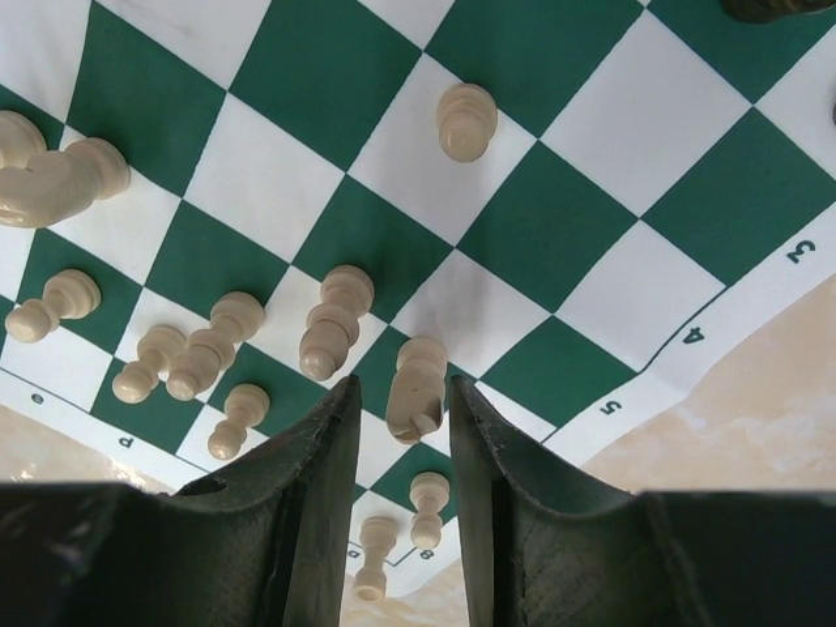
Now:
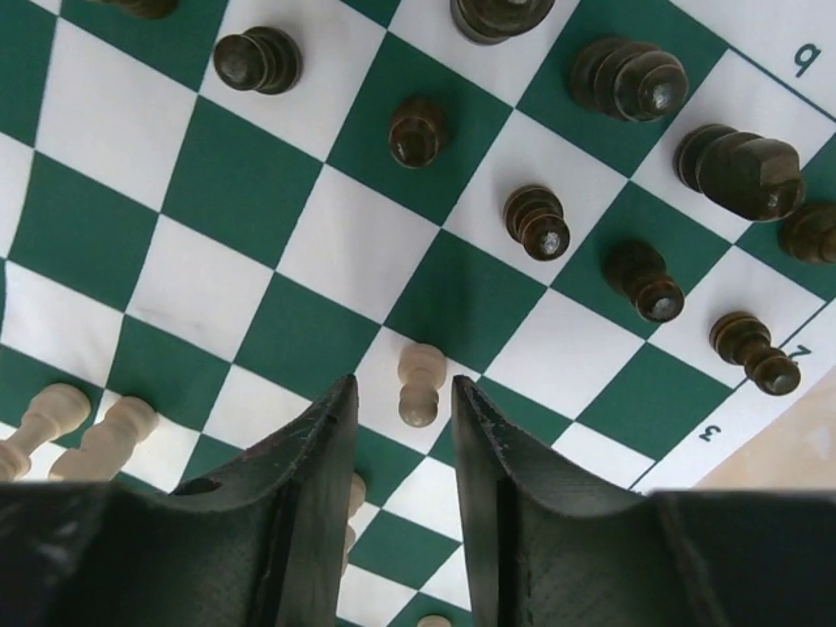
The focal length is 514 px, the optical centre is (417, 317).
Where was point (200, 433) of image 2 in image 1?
[181, 198]
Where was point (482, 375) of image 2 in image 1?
[538, 139]
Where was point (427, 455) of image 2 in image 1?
[455, 251]
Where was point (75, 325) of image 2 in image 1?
[26, 18]
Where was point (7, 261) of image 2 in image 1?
out of view
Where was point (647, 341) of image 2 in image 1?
[754, 106]
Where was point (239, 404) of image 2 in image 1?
[232, 158]
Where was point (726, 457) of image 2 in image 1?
[812, 289]
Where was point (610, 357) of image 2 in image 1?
[703, 126]
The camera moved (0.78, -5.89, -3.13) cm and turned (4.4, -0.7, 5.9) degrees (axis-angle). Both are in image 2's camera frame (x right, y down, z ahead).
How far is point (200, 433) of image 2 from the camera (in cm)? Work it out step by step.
Same point in image 1: (181, 198)
Lens distortion: small
Without the rotation = (181, 198) rotated by (-4.4, 0.7, -5.9) degrees = (183, 263)
Parallax in y = 263 - 433 = -170 px
Pixels from centre = 263 - 317 = -54 px
Depth = (focal length * move down - pixels from centre * move ahead) / parallax = (514 * (-5.89) - (-54) * (-3.13)) / (-170) = (-3027.46 - 169.02) / (-170) = -3196.48 / (-170) = 18.8 cm
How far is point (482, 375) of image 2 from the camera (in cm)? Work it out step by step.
Same point in image 1: (538, 139)
Lens distortion: small
Without the rotation = (538, 139) rotated by (-4.4, 0.7, -5.9) degrees = (525, 170)
Parallax in y = 170 - 375 = -205 px
Pixels from centre = 170 - 317 = -147 px
Depth = (focal length * move down - pixels from centre * move ahead) / parallax = (514 * (-5.89) - (-147) * (-3.13)) / (-205) = (-3027.46 - 460.11) / (-205) = -3487.57 / (-205) = 17.0 cm
